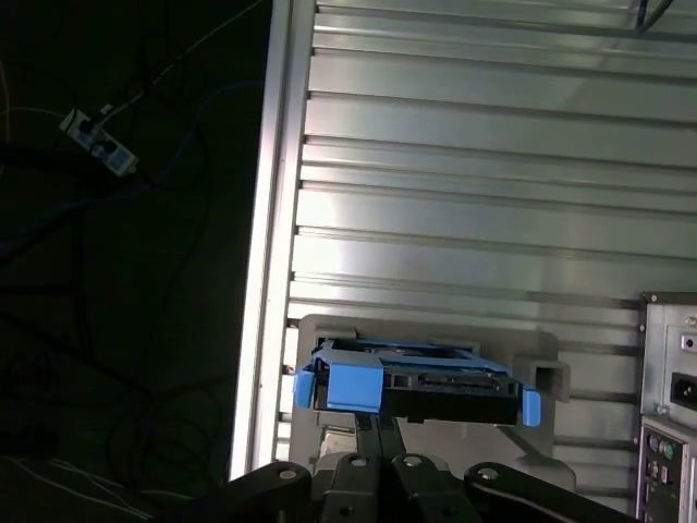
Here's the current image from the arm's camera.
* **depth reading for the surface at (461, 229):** 36.8 cm
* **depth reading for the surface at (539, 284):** 36.6 cm
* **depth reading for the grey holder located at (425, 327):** 36.2 cm
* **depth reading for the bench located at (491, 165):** 37.1 cm
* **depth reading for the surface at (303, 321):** 36.0 cm
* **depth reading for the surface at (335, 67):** 37.6 cm
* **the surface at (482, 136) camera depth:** 37.2 cm
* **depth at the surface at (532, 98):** 37.4 cm
